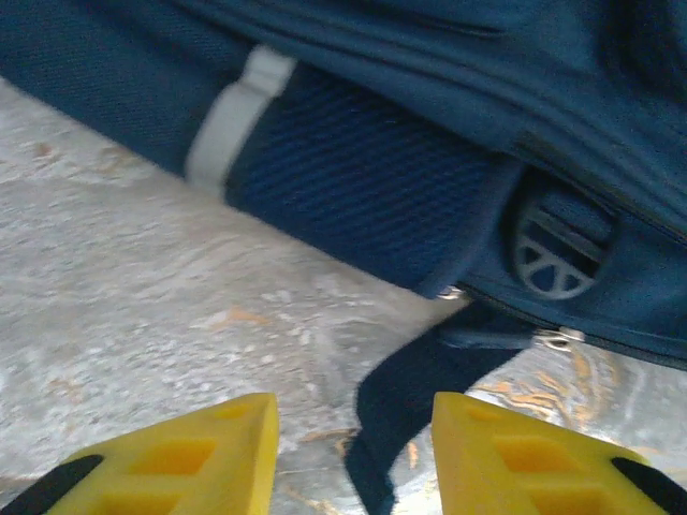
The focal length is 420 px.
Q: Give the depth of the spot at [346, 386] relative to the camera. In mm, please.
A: Its depth is about 156 mm.
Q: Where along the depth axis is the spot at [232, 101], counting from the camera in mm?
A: It's roughly 114 mm from the lens.
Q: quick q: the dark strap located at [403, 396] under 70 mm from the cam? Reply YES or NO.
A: NO.
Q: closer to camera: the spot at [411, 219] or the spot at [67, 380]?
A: The spot at [411, 219] sits closer.
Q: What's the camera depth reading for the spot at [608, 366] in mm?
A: It's about 162 mm away.
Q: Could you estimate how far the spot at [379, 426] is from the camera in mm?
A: Depth: 146 mm.
